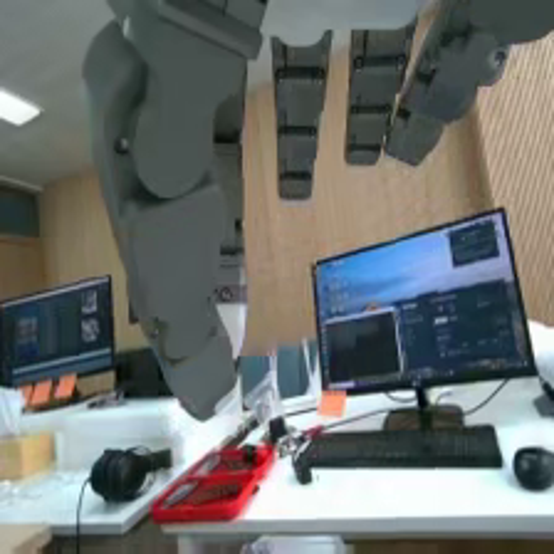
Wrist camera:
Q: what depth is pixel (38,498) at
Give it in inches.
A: 37.7 inches
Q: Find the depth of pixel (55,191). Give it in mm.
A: 4032 millimetres
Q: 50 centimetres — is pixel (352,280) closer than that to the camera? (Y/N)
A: N
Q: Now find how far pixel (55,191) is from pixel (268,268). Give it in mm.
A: 2865 millimetres
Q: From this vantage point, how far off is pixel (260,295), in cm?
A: 303.9 centimetres
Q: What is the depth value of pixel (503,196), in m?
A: 2.156 metres
